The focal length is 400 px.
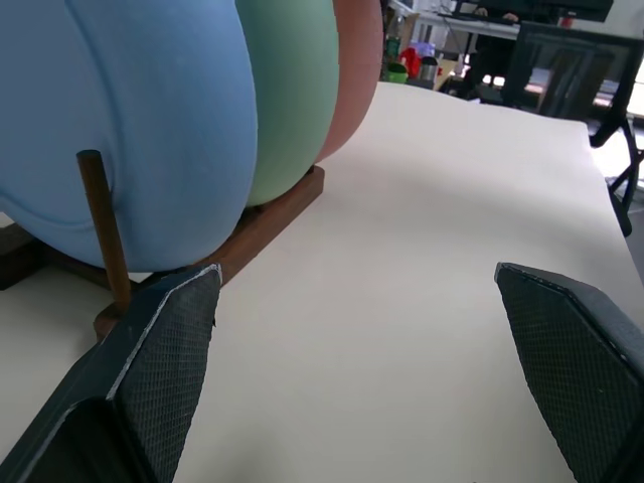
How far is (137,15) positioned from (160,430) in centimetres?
10.9

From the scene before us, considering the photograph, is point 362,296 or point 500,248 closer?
point 362,296

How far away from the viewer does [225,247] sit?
23.5 centimetres

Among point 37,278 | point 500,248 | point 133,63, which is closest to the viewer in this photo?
point 133,63

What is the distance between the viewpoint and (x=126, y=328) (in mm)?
66

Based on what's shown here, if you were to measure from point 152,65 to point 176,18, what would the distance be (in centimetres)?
1.5

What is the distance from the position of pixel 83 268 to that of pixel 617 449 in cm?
23.8

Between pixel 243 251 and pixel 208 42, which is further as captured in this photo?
pixel 243 251

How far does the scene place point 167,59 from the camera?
0.386 feet

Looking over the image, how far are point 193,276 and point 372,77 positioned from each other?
0.217 metres

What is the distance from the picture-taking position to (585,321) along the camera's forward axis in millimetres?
67

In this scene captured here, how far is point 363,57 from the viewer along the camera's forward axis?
9.64 inches

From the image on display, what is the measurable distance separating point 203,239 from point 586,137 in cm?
62.0

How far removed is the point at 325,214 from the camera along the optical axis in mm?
311

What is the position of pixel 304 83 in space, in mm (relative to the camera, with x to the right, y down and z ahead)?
(-8, -78, 193)

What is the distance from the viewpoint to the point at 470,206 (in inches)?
13.65

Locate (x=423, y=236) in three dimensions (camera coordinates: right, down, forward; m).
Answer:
(0.077, -0.004, 0.299)

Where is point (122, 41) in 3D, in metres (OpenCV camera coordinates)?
(-0.058, -0.059, 0.115)

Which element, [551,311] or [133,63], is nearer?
[551,311]

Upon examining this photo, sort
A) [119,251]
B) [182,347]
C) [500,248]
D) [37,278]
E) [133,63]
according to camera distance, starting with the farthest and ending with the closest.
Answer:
1. [500,248]
2. [37,278]
3. [119,251]
4. [133,63]
5. [182,347]

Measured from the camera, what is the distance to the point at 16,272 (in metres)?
0.216

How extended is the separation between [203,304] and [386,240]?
0.704 ft

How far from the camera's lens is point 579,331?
0.224ft
